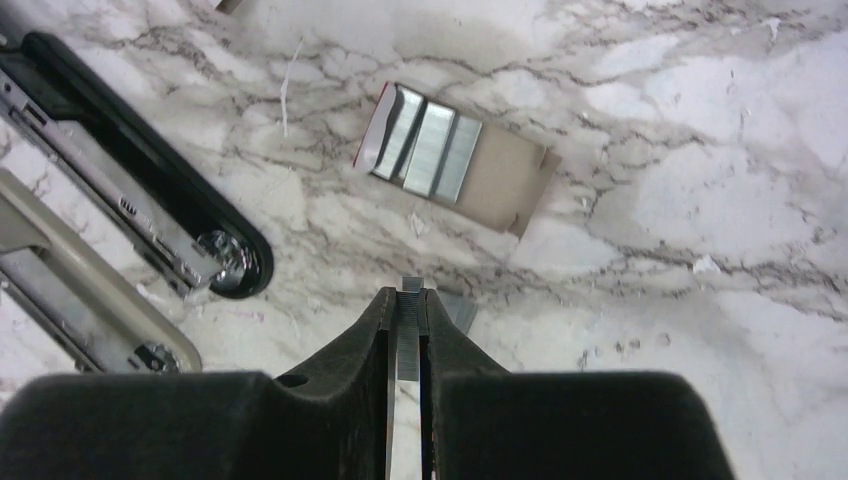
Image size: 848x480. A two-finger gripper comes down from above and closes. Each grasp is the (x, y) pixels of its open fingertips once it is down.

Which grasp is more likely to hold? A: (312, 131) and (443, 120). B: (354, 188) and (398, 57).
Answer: B

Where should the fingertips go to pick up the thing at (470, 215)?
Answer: [[371, 230], [478, 52]]

